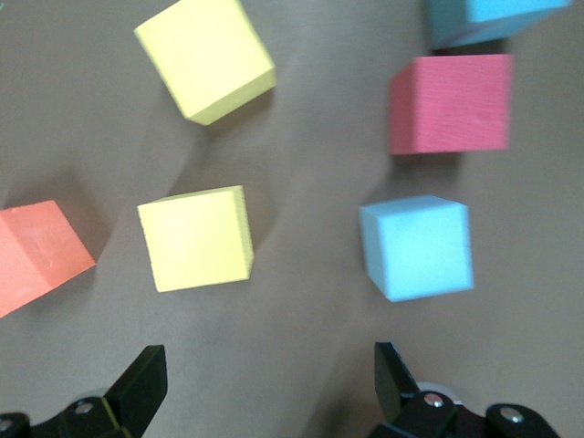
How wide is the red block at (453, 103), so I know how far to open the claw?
8.2 cm
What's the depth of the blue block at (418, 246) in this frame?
24.2 cm
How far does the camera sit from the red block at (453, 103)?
22.6 cm
